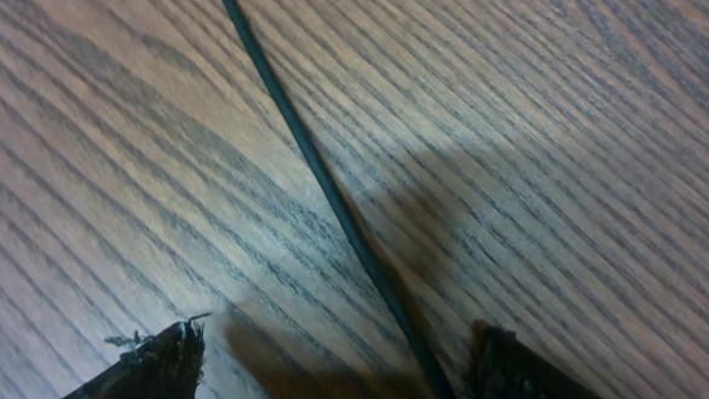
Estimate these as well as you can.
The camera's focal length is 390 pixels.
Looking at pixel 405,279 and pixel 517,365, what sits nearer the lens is pixel 517,365.
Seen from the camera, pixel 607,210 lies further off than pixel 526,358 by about 0.024m.
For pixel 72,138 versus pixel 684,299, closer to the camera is pixel 684,299.
